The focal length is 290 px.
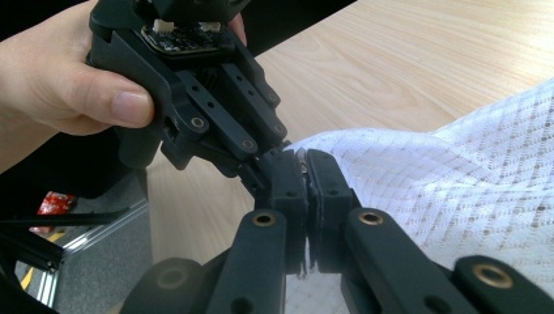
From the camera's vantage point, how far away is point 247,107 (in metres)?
0.15

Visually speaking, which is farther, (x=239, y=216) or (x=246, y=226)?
(x=239, y=216)

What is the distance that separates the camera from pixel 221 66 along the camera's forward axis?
15.8 centimetres

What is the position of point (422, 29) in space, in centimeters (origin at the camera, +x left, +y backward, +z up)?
(-16.1, -31.0, 14.0)

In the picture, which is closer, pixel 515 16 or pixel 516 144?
pixel 516 144

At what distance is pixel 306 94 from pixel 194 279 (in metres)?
0.28

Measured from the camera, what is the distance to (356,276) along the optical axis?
68 mm

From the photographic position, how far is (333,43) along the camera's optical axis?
359mm

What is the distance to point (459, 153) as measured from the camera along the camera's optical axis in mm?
175

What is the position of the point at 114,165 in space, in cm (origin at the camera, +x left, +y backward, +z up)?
(63.2, -110.1, -3.4)

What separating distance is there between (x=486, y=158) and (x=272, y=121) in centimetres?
13.3

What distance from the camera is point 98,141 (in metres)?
1.01

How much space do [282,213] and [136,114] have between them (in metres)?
0.09

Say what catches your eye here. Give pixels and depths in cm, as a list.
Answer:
- tabletop [405, 64]: 28.1 cm
- bag [456, 196]: 16.5 cm

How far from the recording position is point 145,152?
20.1 centimetres

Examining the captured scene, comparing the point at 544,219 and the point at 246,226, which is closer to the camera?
the point at 246,226

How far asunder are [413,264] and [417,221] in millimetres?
128

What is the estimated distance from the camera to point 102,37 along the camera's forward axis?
129mm
